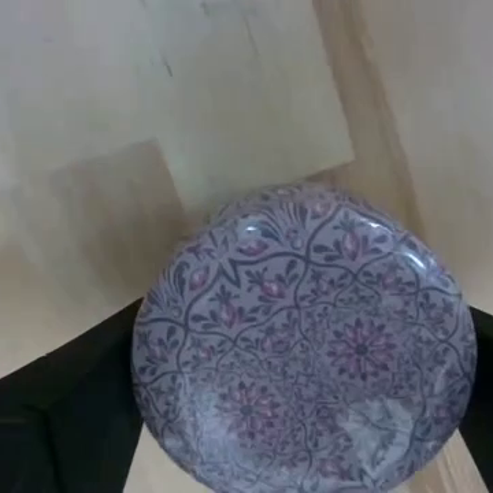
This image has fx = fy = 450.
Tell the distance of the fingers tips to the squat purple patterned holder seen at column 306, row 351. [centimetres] 3.0
